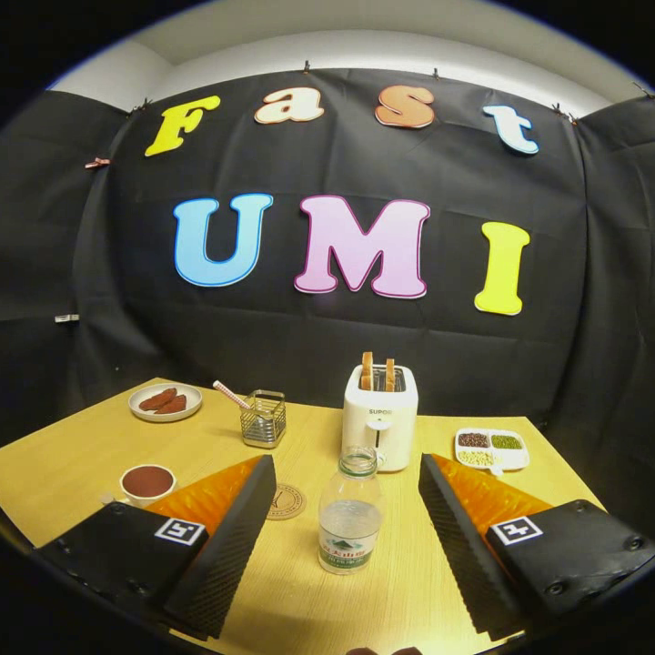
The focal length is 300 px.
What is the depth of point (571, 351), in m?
0.793
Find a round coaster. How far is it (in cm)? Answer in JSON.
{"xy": [289, 501], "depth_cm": 35.9}
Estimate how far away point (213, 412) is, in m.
0.654
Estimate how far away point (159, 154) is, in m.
0.691
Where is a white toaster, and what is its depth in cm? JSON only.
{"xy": [377, 410], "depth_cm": 43.8}
